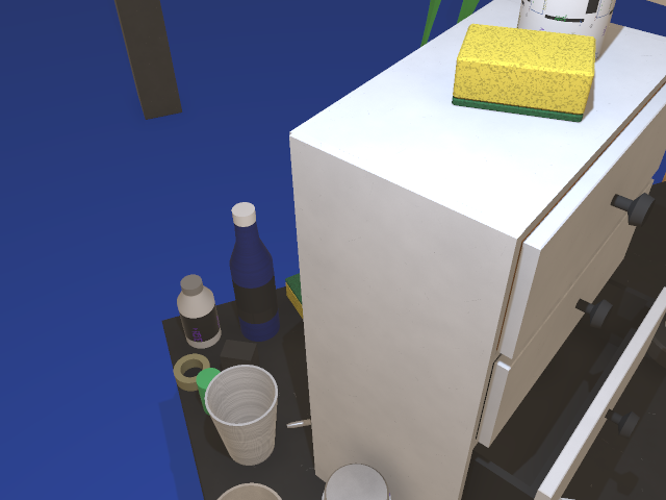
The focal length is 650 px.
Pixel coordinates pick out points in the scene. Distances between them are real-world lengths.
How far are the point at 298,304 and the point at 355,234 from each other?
20.56 inches

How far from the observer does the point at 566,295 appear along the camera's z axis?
54.4 centimetres

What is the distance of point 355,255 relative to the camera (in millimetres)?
512

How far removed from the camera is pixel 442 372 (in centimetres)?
52.1

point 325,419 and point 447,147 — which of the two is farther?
point 325,419

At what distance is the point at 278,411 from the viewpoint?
2.923ft

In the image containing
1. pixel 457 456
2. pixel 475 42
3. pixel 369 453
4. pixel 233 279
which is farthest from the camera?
pixel 233 279

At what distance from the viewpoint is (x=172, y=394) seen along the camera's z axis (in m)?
1.788

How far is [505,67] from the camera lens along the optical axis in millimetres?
477

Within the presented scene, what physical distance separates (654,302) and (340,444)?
381 millimetres

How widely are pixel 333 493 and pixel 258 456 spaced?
0.189 metres

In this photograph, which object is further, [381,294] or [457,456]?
[457,456]

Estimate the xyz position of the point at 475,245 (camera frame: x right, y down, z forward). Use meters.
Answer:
(0.091, -0.003, 0.421)

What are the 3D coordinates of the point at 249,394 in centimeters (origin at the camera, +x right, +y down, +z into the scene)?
(-10.7, 18.5, 83.9)

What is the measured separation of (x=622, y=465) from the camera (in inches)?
32.42

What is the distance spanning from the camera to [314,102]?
2913 millimetres

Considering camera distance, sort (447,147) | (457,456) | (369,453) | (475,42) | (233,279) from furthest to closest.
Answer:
(233,279), (369,453), (457,456), (475,42), (447,147)

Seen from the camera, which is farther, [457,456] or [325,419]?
[325,419]

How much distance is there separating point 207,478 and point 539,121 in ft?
1.951

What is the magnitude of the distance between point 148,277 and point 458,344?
177.5 centimetres

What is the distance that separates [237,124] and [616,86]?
2.387m

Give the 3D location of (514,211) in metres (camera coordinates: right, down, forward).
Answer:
(0.115, -0.024, 0.414)

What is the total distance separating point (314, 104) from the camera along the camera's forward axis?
9.513 ft
